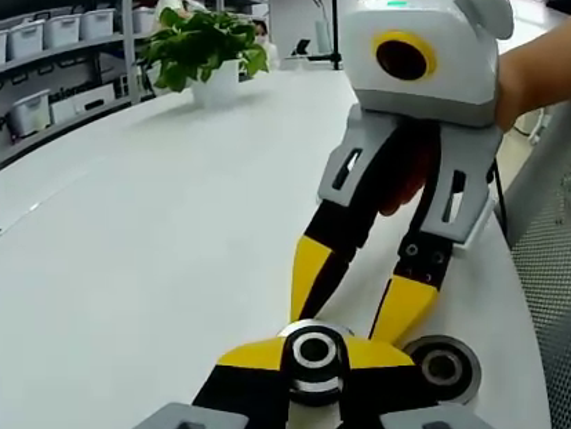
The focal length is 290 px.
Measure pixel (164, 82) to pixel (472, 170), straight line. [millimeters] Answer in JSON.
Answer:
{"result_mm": 796}
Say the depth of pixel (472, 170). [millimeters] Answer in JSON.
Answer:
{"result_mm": 117}
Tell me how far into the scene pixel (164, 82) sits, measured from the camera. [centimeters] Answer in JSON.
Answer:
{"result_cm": 69.7}
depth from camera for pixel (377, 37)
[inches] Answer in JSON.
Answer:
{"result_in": 4.0}
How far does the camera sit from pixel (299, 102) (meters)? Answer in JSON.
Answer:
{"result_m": 0.707}
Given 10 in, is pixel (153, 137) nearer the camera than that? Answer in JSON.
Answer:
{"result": false}
